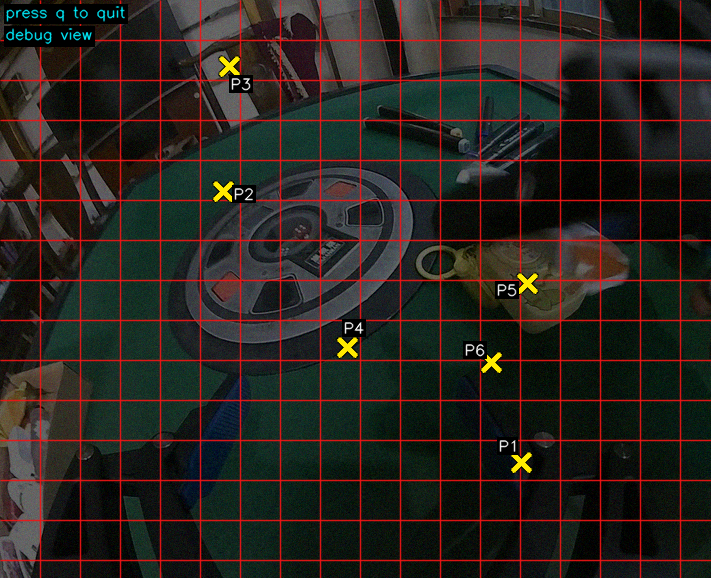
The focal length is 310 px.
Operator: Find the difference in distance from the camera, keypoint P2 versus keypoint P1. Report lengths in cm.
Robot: It's 26.7 centimeters farther away.
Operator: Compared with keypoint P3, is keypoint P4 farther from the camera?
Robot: no
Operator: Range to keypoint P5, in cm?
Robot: It's roughly 12.9 centimeters from the lens.
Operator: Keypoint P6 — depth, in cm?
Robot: Somewhere near 13.2 centimeters.
